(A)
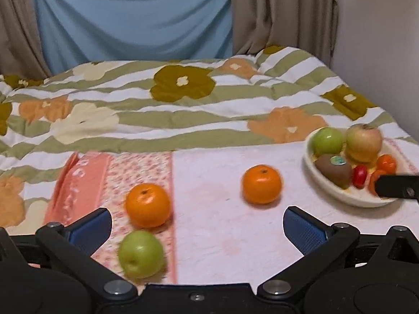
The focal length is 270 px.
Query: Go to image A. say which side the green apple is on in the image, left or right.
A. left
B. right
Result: A
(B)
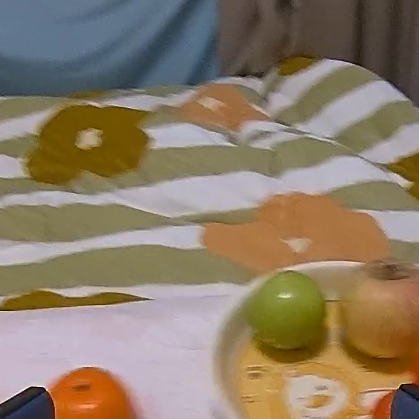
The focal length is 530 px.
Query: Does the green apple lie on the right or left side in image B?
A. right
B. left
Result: A
